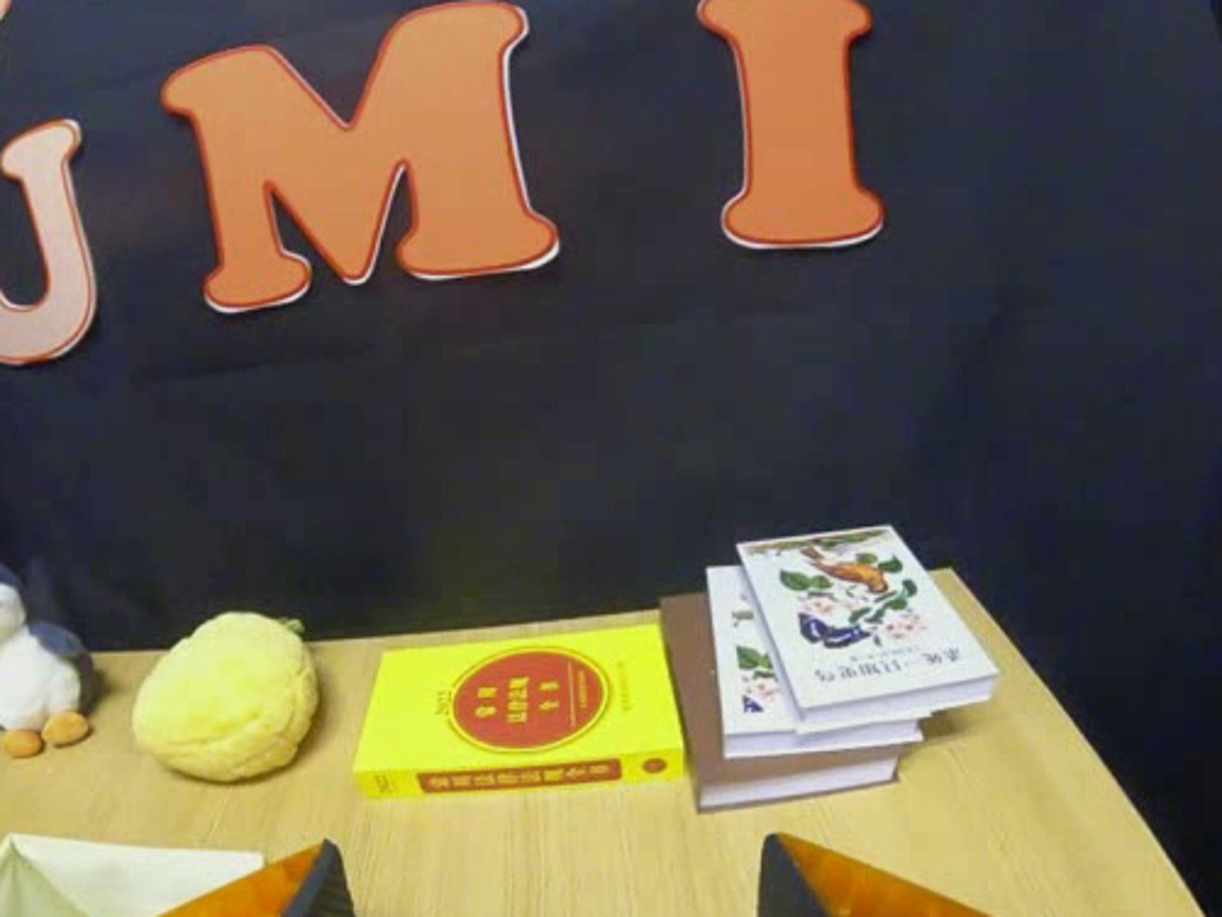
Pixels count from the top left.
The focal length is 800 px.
**Question:** What's the end-to-end length of the yellow book @ [503, 715] in mm? Tell me briefly.
**Answer:** 260 mm or so.

**Question:** Give me the range from the camera to the yellow book @ [503, 715]. Give it in mm. Tell me briefly.
**Answer:** About 647 mm.

